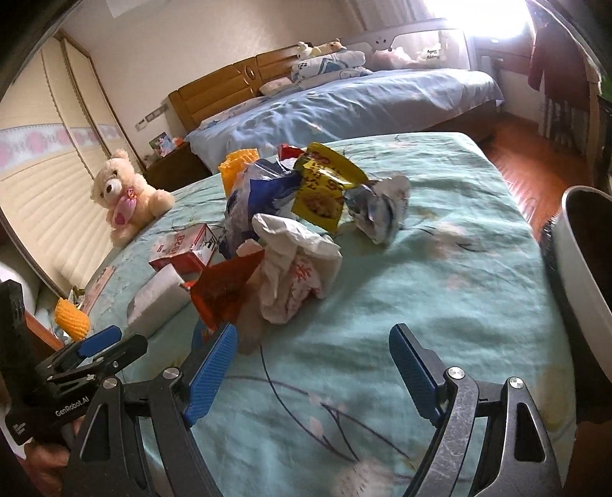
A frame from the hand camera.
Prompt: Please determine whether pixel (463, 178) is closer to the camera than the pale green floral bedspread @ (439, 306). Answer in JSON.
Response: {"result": false}

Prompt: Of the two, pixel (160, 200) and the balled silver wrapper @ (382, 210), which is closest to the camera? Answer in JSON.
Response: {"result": "balled silver wrapper @ (382, 210)"}

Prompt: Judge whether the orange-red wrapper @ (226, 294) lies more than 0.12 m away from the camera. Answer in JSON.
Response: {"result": true}

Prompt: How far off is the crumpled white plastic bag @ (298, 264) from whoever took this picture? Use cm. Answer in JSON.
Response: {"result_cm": 15.8}

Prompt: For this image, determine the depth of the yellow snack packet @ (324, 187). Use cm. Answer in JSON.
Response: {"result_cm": 18.1}

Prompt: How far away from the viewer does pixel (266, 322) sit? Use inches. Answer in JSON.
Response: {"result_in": 6.6}

